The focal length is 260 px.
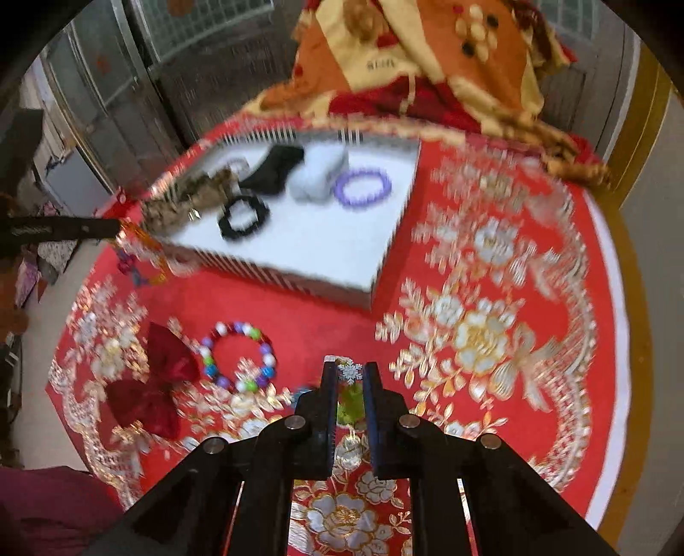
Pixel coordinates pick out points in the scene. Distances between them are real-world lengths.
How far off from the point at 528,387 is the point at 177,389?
1.015 feet

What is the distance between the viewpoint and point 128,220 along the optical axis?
33.3 centimetres

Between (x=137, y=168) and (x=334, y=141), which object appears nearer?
(x=334, y=141)

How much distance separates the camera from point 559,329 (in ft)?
0.613

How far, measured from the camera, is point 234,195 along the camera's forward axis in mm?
309

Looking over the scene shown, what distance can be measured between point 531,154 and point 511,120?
67 mm

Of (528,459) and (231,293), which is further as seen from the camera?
(231,293)

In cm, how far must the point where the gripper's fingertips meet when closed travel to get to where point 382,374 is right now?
7.2

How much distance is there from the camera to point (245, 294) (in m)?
0.240

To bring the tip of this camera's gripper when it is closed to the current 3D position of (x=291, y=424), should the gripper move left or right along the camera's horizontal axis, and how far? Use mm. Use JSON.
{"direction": "left", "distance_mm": 18}

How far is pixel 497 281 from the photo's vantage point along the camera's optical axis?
0.714 feet

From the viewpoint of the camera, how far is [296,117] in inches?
16.42

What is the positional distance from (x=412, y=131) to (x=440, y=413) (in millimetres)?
401

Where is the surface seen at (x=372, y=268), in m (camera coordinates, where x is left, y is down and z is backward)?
(-0.024, -0.032, -0.235)

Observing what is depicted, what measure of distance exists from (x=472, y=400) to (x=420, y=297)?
3.80 inches

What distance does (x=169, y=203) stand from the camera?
27.8 centimetres

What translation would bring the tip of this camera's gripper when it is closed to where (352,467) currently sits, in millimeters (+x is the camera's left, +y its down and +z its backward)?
(-5, 81, -34)

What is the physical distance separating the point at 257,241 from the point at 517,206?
0.314 meters

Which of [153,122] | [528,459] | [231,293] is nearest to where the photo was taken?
[528,459]

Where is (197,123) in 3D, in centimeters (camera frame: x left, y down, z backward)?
(67.1, -81.8, -85.1)

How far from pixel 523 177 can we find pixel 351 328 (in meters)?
0.333

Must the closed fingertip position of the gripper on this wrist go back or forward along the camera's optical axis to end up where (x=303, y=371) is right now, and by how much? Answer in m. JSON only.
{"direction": "forward", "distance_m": 0.072}

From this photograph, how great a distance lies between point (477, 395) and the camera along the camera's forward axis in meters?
0.176

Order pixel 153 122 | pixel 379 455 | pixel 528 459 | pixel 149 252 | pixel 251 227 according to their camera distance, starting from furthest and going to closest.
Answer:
1. pixel 153 122
2. pixel 149 252
3. pixel 251 227
4. pixel 528 459
5. pixel 379 455

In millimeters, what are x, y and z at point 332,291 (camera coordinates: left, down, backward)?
(9, -9, -205)

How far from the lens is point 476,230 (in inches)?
9.74

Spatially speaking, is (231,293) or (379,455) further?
(231,293)
